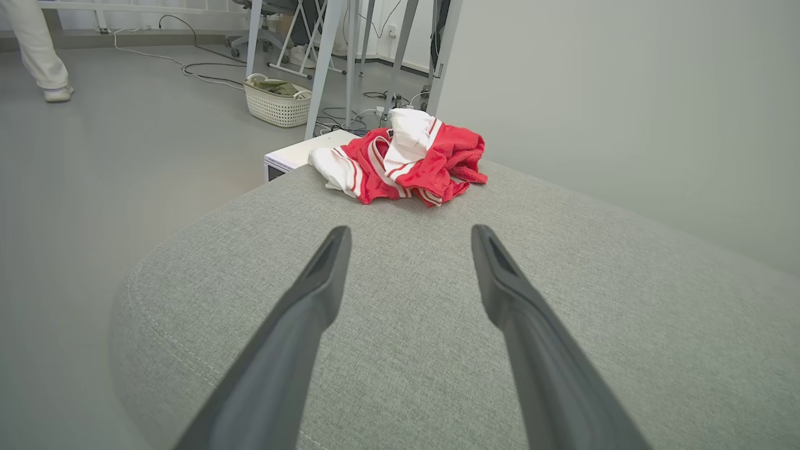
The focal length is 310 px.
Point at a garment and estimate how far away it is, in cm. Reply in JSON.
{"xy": [398, 163], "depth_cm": 35.9}
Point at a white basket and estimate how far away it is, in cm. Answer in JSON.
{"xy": [279, 110], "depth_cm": 132.8}
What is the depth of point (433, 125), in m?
0.43
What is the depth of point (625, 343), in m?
0.24
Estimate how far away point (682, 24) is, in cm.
50.7
